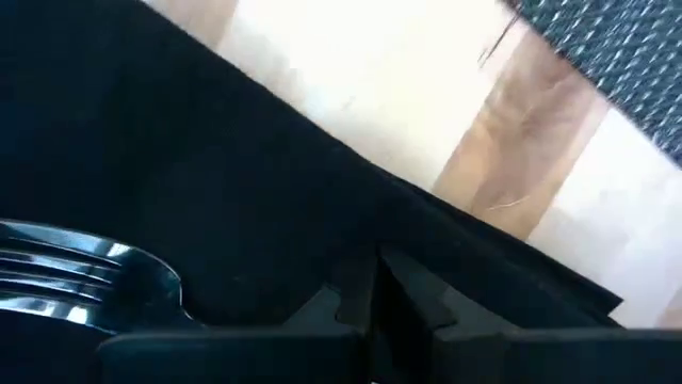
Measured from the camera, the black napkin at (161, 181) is 93 millimeters away.
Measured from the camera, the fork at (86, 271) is 95 millimeters away.
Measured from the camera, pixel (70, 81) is 82 millimeters away.
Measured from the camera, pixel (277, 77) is 92 millimeters away.
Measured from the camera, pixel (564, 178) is 118 millimeters away.
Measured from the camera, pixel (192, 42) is 86 millimeters away.
